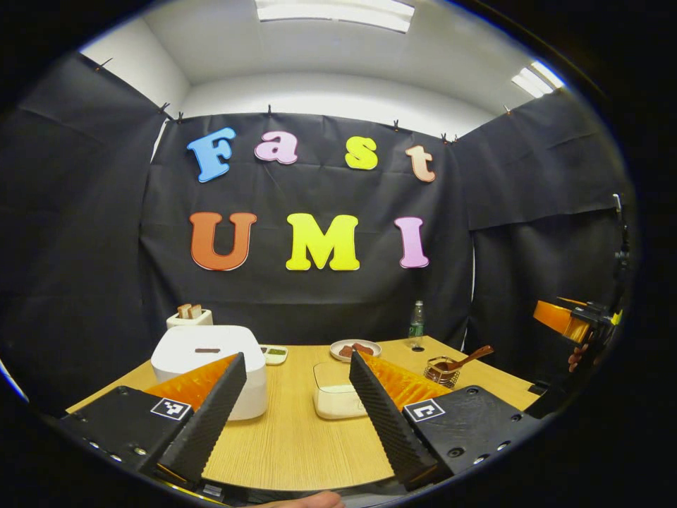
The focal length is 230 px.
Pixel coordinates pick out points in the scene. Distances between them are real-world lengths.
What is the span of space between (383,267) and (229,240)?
73.3 centimetres

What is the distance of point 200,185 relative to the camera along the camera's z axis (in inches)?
34.89

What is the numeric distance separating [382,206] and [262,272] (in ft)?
2.265

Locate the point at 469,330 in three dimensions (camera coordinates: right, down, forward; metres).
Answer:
(0.821, 0.517, 1.138)

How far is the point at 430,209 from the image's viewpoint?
1.145 meters

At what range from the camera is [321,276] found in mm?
1009

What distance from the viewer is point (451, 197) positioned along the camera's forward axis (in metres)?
1.201

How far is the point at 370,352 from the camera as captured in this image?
2.499ft

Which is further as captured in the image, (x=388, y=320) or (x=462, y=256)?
(x=462, y=256)

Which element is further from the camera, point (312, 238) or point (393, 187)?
point (393, 187)

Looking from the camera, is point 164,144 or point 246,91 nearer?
point 164,144

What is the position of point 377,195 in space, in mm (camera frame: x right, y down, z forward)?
(208, -339, 1116)

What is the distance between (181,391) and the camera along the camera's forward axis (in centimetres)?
6.9

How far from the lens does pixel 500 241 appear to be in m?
0.990

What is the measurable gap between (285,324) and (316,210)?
0.612 metres

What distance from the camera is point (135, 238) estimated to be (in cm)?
70.0

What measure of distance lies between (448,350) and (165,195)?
1.493m

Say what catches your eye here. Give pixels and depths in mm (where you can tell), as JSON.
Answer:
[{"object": "plastic bottle", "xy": [416, 324], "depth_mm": 833}, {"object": "wire chopstick holder", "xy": [441, 372]}, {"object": "small dish", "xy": [274, 354], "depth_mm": 714}, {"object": "wooden table", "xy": [294, 437]}, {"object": "wooden spoon", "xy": [472, 356], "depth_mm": 433}, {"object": "white rice cooker", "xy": [245, 343], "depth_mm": 419}]
